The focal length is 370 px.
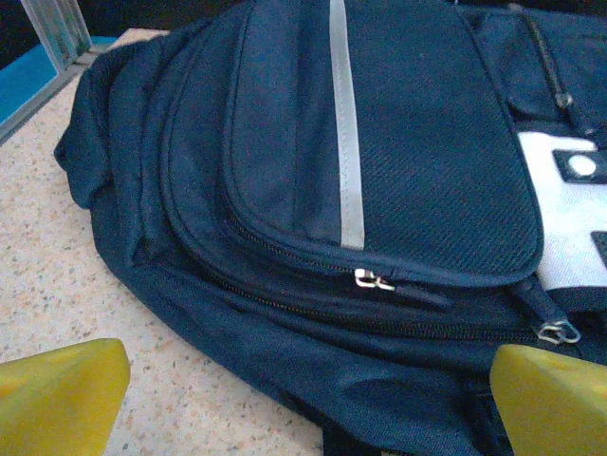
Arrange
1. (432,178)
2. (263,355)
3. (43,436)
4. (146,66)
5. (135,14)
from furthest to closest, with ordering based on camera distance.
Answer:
(135,14) > (146,66) > (432,178) > (263,355) > (43,436)

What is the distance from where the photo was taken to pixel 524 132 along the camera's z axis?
0.735ft

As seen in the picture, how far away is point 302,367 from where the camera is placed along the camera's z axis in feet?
0.468

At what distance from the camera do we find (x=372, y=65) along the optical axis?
0.702ft

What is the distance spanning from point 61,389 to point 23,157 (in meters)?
0.260

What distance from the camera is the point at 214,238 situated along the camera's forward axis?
166mm

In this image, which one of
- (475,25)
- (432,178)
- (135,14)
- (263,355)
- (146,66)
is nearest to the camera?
(263,355)

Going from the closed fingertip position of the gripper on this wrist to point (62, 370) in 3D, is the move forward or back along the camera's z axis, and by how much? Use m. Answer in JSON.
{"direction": "back", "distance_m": 0.020}

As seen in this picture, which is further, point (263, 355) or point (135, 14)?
point (135, 14)

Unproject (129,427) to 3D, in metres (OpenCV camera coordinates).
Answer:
(-0.071, 0.082, 0.150)

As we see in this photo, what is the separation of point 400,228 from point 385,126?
6.0 cm

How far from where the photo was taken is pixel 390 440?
13.2 cm

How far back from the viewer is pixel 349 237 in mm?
149

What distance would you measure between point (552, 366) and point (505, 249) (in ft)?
0.304

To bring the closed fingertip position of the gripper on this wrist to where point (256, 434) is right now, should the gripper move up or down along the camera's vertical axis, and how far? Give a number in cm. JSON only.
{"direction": "down", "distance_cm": 5.0}

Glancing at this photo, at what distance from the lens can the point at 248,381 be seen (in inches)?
6.04

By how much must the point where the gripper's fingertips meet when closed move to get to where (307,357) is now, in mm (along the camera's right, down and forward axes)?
(0, 17, 51)

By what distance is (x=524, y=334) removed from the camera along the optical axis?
15.6 centimetres

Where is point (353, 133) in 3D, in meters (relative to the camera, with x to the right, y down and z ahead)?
(0.024, -0.045, 0.178)

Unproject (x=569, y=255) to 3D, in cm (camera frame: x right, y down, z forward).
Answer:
(12.7, 1.3, 17.4)

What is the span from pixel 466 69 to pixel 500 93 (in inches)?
1.03

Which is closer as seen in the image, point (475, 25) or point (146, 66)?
point (146, 66)

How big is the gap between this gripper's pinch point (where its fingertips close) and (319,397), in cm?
5.4

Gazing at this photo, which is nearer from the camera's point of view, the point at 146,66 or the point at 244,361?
the point at 244,361

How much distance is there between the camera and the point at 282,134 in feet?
0.589

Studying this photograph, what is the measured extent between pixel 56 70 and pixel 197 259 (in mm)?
361

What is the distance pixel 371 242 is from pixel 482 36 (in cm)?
22.5
